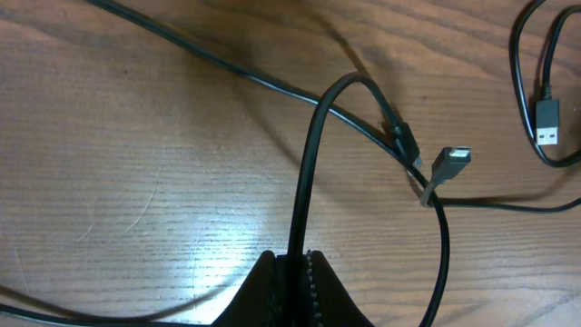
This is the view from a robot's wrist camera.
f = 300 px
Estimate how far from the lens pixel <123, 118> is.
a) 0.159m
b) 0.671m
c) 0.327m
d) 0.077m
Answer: a
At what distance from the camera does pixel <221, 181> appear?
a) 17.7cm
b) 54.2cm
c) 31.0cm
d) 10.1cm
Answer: a
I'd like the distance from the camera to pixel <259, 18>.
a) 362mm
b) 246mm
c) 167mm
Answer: c
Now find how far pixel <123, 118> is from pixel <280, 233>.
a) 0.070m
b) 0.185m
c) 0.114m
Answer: c
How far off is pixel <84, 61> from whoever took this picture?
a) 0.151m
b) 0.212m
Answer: a
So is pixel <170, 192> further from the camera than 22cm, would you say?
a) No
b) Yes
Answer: a
